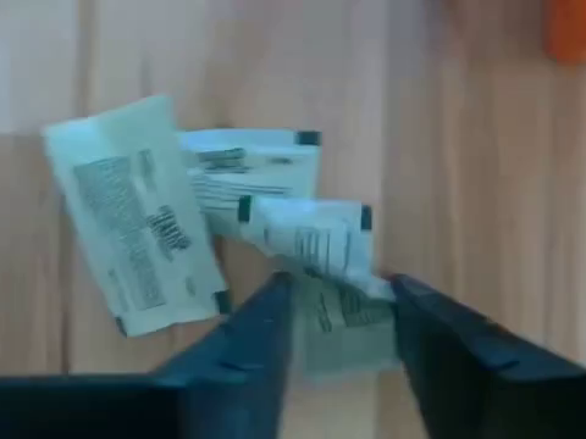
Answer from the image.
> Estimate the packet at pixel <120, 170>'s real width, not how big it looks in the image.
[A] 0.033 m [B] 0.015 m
A
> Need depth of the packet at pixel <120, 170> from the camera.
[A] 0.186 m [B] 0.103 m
B
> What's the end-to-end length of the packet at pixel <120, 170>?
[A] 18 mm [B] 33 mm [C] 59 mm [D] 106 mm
C
